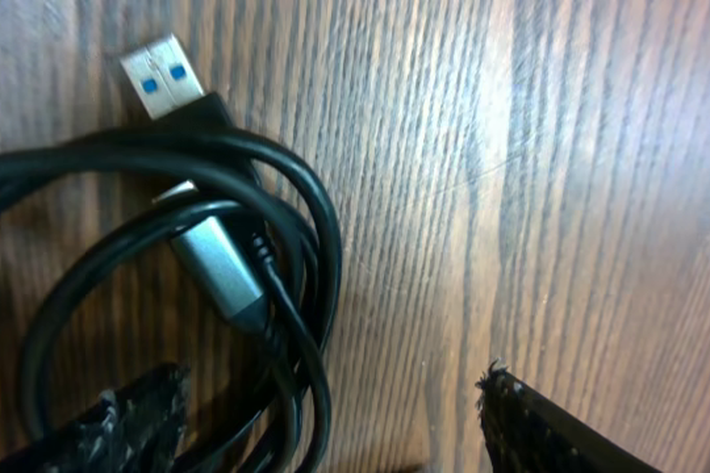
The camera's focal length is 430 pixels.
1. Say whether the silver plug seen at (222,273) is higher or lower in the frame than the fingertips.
Higher.
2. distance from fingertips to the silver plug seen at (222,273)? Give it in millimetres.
36 millimetres.
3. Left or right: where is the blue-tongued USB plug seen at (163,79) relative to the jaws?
Left.
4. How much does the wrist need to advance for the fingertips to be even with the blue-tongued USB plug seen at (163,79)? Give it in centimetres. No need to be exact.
2 centimetres.
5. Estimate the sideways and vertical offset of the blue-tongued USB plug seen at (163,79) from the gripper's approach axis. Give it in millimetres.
34 millimetres to the left, 63 millimetres up.
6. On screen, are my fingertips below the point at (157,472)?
No.
